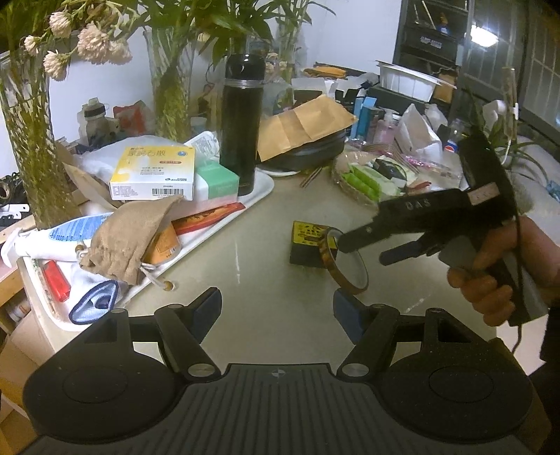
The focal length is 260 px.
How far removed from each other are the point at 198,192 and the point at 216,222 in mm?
51

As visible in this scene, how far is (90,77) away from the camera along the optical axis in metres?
0.57

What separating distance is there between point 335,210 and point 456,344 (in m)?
0.40

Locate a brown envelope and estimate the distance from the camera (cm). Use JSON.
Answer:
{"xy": [305, 126], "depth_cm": 47.9}

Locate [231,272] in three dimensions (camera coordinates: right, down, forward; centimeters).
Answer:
(-5.6, 4.9, 31.6)

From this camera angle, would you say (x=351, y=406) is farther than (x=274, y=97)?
No

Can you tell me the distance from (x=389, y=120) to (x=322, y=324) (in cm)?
64.9

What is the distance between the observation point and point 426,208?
0.18 metres

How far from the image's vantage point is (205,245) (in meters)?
0.35

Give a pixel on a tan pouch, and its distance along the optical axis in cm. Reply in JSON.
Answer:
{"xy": [123, 238], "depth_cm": 23.9}

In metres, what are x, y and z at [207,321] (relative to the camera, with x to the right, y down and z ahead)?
(-0.034, 0.043, 0.119)

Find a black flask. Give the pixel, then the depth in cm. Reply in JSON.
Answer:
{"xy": [242, 119], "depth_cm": 37.1}

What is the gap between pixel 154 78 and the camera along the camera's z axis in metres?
0.35

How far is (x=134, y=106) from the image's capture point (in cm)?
61.8

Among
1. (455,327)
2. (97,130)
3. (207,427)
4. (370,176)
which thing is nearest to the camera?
(207,427)

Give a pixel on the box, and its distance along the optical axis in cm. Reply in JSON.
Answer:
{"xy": [305, 242], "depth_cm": 30.1}

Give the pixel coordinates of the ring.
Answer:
[350, 277]

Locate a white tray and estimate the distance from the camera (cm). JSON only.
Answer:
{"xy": [261, 187], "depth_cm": 46.3}

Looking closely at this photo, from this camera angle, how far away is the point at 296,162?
495 millimetres

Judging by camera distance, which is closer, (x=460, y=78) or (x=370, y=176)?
(x=370, y=176)

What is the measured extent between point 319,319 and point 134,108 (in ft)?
2.42

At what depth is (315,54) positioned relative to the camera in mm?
1241

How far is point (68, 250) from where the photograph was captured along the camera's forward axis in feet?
0.83
